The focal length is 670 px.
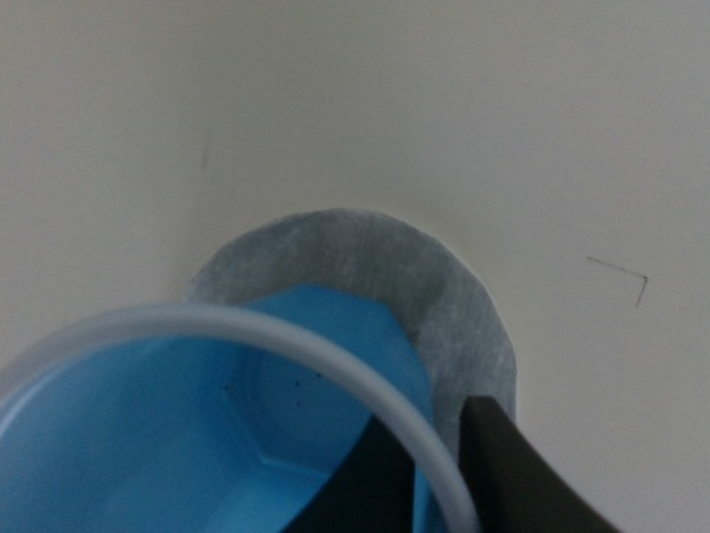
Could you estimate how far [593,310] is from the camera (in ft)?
0.54

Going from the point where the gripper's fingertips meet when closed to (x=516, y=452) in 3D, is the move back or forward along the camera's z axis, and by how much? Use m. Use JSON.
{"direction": "back", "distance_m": 0.025}

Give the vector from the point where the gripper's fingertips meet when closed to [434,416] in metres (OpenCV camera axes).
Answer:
(0.005, 0.006, 0.047)

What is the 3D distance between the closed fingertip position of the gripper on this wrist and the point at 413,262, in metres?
0.06

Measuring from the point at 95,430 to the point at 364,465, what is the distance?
0.09m

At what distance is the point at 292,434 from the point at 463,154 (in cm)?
8.5

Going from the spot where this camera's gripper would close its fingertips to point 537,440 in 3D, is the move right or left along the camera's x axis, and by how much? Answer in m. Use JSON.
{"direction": "right", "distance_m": 0.032}

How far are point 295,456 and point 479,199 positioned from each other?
0.08 meters

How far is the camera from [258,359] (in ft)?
0.58

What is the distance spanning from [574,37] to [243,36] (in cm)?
7.9

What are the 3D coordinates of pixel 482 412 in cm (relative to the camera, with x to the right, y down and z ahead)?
(2.1, 2.3, 10.6)

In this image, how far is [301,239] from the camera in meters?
0.17

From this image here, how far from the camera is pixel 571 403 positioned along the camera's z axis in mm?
166

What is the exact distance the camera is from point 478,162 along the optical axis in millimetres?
164

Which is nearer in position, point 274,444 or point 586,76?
point 586,76

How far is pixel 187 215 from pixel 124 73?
0.04 meters

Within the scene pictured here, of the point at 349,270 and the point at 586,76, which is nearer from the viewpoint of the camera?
the point at 586,76

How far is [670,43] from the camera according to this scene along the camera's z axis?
151mm

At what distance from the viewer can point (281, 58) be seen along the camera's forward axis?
0.537ft

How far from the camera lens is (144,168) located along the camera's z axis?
6.69 inches

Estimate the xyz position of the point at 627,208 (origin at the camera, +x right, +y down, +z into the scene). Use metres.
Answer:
(0.067, -0.014, 0.161)

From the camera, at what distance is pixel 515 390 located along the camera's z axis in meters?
0.17

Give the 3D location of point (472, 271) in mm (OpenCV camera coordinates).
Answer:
(30, 1, 170)

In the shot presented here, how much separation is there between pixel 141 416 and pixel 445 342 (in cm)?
7.5
